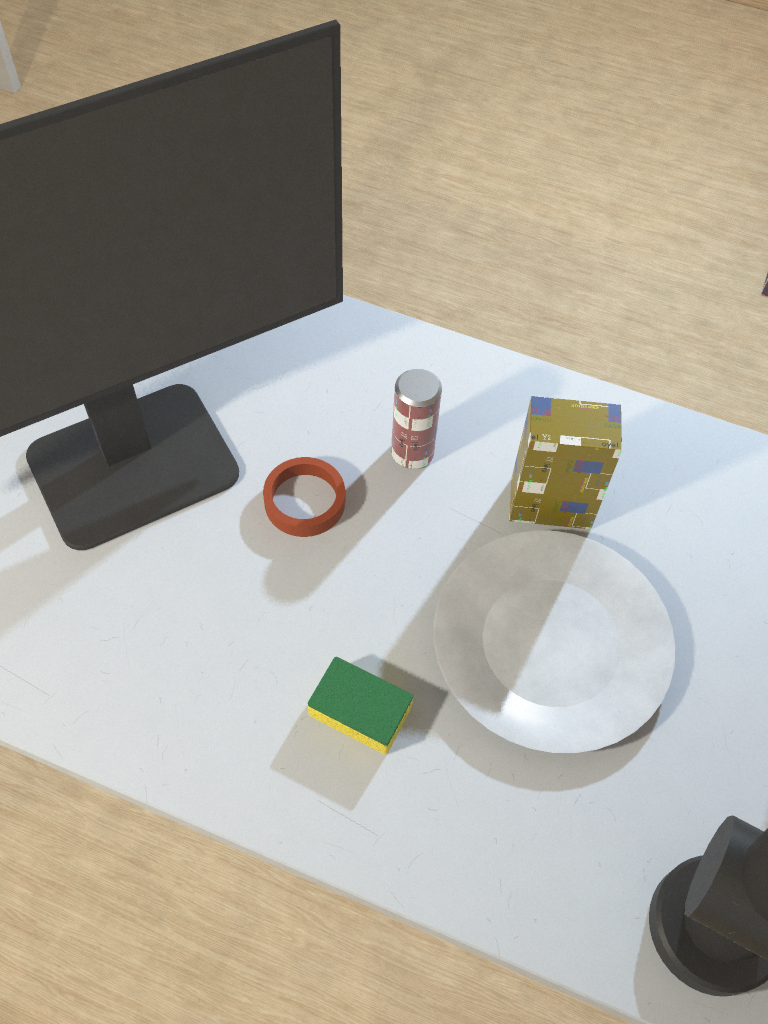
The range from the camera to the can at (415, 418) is forty-six inches.
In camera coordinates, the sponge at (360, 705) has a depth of forty-two inches.
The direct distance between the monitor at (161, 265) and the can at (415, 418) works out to thirteen inches.
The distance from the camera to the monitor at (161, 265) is forty inches.
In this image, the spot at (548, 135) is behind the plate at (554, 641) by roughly sixty-nine inches.
